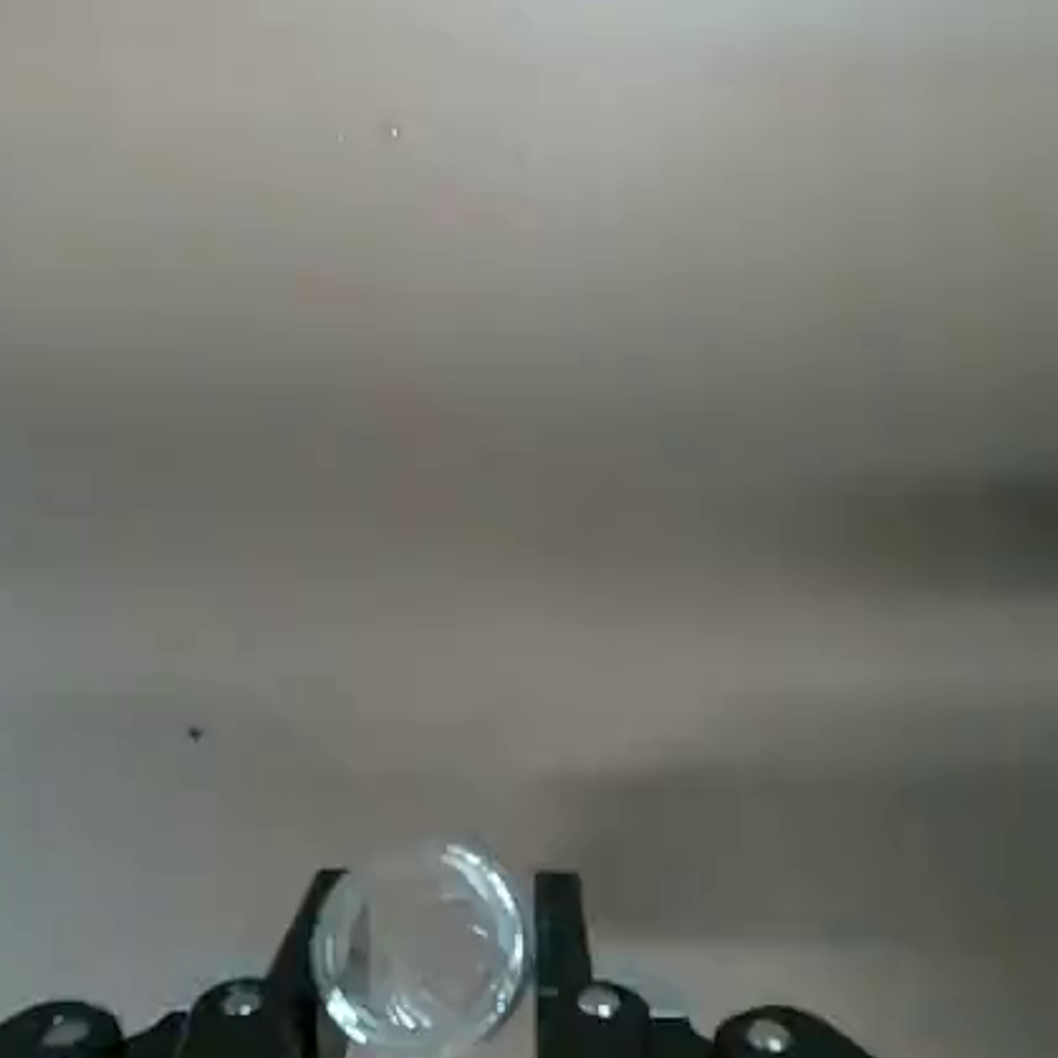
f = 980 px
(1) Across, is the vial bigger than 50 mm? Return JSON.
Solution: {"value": false}
